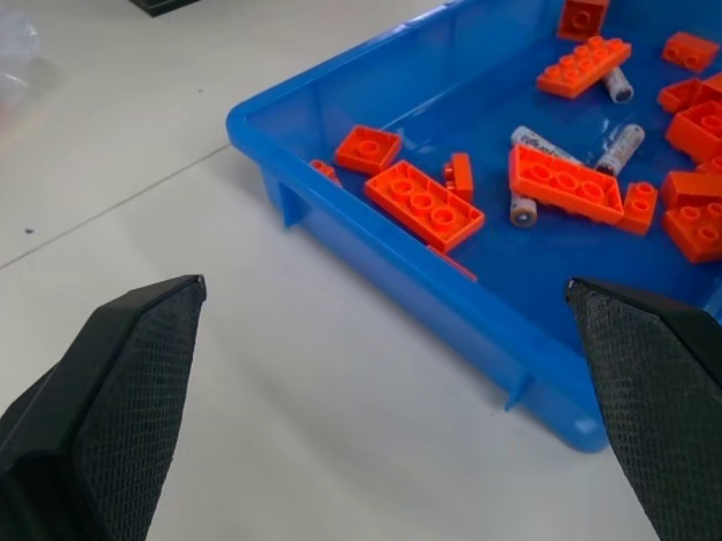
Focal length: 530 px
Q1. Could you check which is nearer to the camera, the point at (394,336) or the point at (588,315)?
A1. point at (588,315)

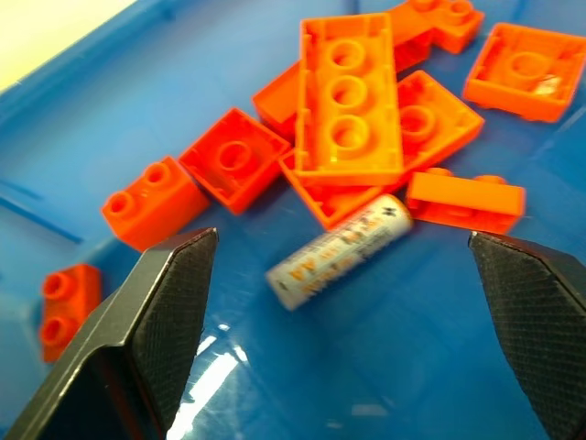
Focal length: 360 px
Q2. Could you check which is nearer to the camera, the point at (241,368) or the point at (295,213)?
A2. point at (241,368)

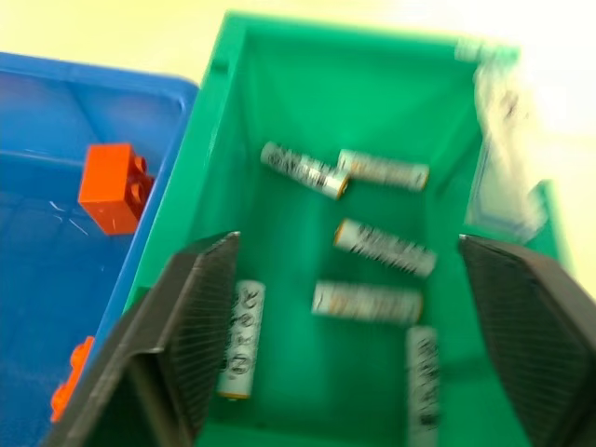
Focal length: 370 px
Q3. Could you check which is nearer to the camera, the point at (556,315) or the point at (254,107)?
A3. point at (556,315)

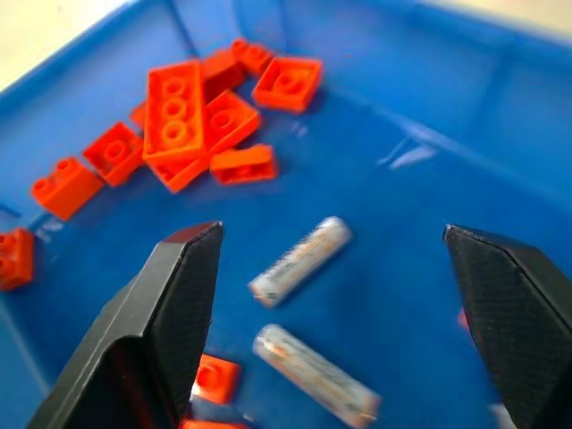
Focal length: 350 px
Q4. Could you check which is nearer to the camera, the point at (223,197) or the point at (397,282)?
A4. point at (397,282)

